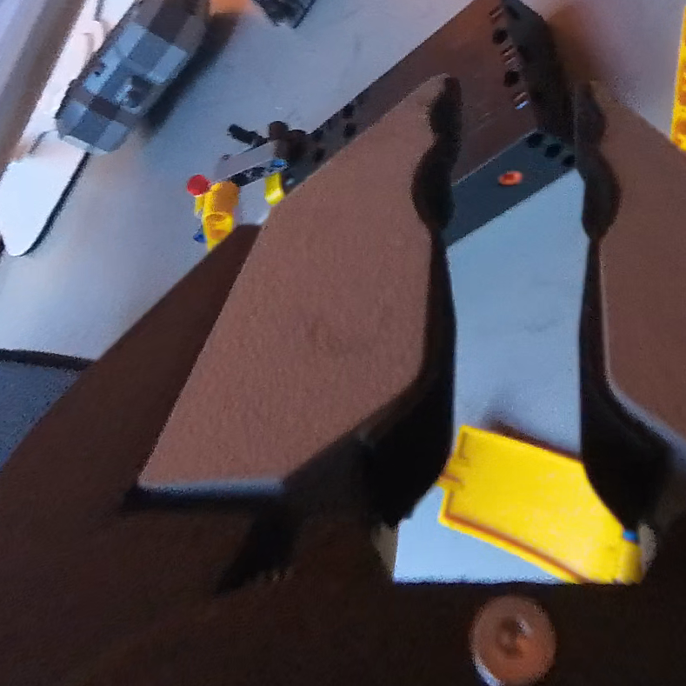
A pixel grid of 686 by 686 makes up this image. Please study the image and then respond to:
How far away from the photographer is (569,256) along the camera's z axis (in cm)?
18.1

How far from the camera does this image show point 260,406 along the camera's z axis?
7.9 cm

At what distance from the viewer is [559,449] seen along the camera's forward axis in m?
0.177

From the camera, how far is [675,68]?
160 millimetres

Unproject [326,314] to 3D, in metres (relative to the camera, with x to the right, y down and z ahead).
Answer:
(-0.001, -0.004, 0.086)

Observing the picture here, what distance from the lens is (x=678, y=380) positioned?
7.0 cm

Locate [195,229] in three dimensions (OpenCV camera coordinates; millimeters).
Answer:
(-66, -56, 351)

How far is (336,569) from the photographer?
66 millimetres

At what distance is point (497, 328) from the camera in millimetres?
198

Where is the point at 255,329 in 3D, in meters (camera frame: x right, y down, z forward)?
(-0.009, -0.002, 0.086)

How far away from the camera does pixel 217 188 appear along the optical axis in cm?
21.2

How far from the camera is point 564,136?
0.564 ft
